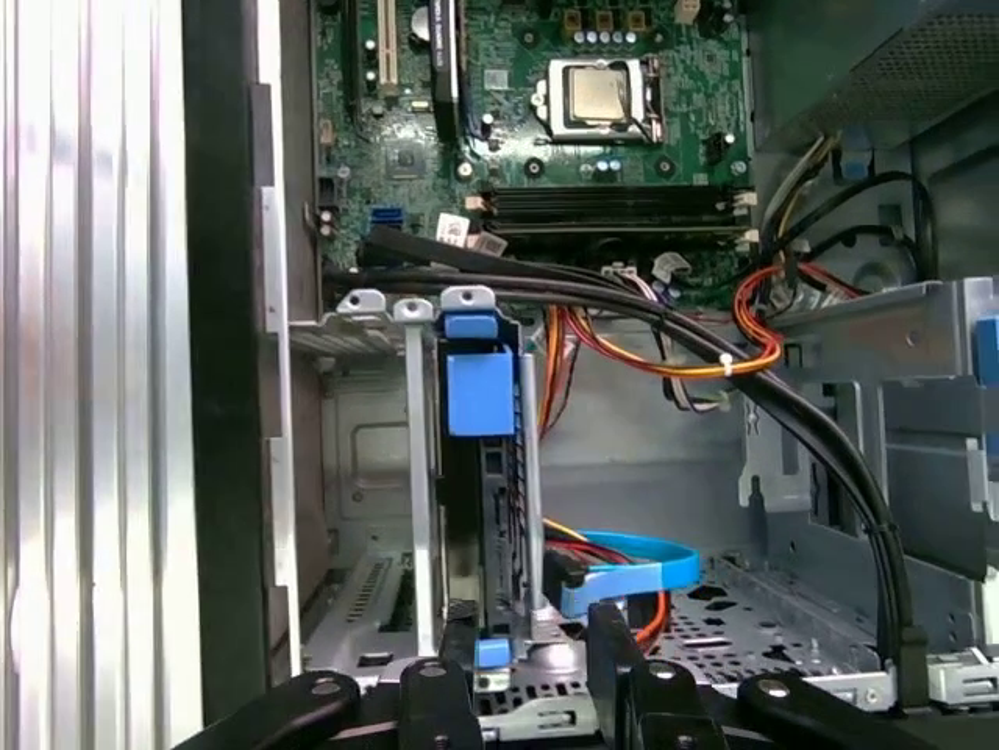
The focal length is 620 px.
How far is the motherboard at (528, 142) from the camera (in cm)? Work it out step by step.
Actual size ≈ 24.5 cm
Edge pixels: (316, 142), (748, 142)
Apparent size = 748 − 316 = 432 px
Depth = focal length × actual size ÷ apparent size = 620 × 24.5 ÷ 432 = 35.2 cm
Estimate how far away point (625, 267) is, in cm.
32.9
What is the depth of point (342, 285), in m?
0.306
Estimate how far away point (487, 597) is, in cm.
20.3
